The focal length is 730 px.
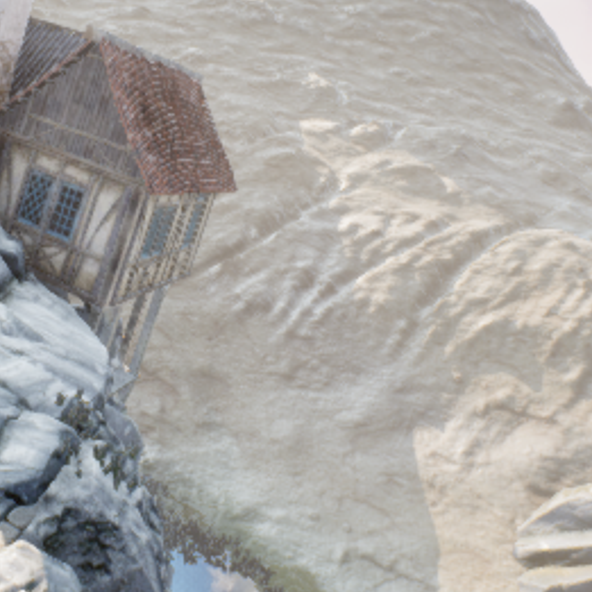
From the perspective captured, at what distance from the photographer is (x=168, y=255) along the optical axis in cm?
1999

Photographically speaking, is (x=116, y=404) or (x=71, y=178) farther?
(x=116, y=404)

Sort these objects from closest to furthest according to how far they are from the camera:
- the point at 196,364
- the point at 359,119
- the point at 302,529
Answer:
the point at 302,529 < the point at 196,364 < the point at 359,119

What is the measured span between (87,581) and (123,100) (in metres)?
10.5

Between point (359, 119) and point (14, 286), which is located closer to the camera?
point (14, 286)

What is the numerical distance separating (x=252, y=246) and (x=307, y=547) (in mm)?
22154

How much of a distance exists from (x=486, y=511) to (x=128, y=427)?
1913 centimetres

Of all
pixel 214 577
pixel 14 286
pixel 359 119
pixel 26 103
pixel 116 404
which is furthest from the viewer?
pixel 359 119

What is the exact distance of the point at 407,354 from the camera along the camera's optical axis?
142 feet

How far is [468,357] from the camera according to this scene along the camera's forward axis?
43893mm

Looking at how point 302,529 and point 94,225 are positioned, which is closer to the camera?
point 94,225

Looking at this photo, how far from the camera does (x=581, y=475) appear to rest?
125 feet

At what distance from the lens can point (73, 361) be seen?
1251 centimetres

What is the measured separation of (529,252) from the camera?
53379 millimetres

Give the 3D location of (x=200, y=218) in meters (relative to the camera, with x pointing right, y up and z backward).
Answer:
(-2.91, 2.37, -21.69)

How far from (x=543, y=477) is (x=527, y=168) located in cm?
4390

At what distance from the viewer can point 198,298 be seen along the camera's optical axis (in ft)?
138

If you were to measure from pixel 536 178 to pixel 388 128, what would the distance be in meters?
13.9

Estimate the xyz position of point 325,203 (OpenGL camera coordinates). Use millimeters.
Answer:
(1892, 7269, -55899)

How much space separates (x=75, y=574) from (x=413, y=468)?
29.9m

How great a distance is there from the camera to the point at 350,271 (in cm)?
4770

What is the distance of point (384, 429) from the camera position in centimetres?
3804

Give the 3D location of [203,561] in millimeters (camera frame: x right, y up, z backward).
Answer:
(-3524, -8917, -27190)
